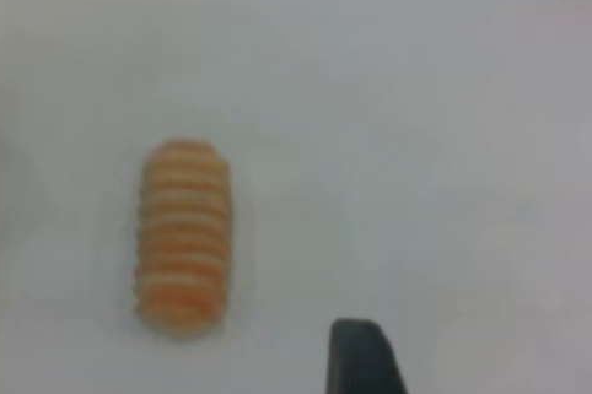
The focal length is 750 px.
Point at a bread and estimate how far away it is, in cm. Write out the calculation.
Location: (182, 251)
Edge pixels: (136, 235), (230, 240)
Size in the image = sqrt((230 - 136)^2 + (240 - 235)^2) = 94 px
Physical size ≈ 6.2 cm
Distance from the camera = focal length * physical size / size in the image = 750 * 6.2 / 94 = 49.5 cm
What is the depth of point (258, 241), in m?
0.516
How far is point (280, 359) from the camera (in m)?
0.463
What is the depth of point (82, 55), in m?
0.644
